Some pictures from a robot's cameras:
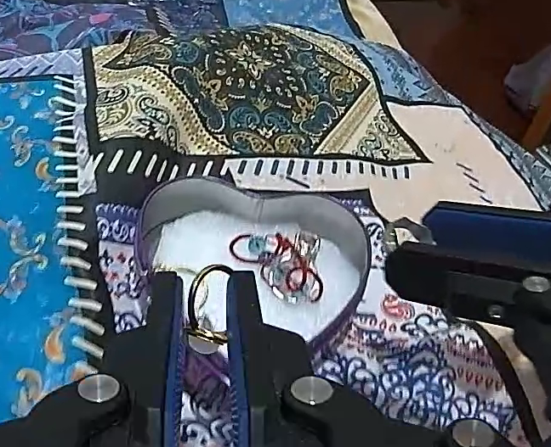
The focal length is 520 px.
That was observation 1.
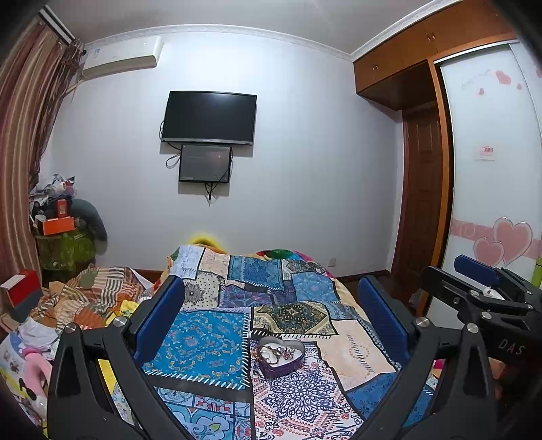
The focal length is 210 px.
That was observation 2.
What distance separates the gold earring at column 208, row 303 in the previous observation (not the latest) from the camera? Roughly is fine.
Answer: 8 in
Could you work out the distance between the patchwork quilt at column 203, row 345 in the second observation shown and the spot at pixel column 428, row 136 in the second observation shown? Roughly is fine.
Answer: 94 in
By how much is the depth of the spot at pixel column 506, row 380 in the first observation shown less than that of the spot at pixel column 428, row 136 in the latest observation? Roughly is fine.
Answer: 53 in
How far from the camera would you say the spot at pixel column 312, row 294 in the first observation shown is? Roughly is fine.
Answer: 8 in
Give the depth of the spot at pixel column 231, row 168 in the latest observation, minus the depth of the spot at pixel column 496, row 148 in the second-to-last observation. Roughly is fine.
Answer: 46 in
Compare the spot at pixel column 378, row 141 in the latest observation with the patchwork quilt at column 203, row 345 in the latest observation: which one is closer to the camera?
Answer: the patchwork quilt at column 203, row 345 in the latest observation
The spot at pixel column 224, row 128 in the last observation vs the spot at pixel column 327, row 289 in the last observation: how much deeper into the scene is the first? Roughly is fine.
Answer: 23 in
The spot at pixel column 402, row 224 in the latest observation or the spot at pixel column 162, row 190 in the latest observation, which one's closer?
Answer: the spot at pixel column 162, row 190 in the latest observation
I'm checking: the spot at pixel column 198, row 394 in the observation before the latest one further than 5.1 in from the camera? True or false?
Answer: true
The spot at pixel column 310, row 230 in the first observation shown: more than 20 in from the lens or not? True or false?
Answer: false
